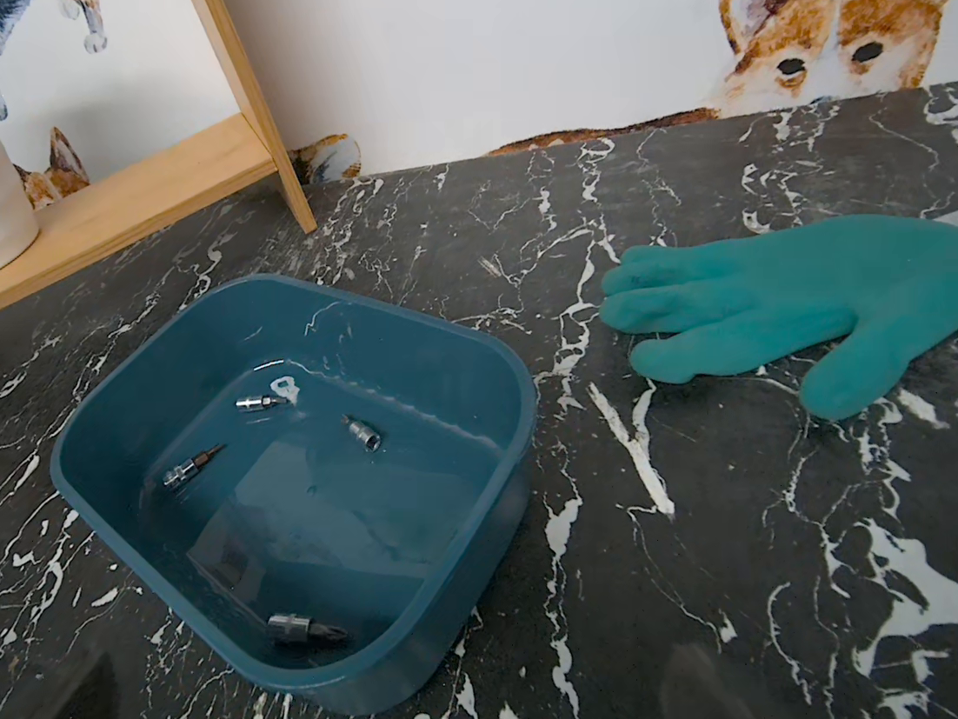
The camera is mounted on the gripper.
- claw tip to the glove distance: 0.320m
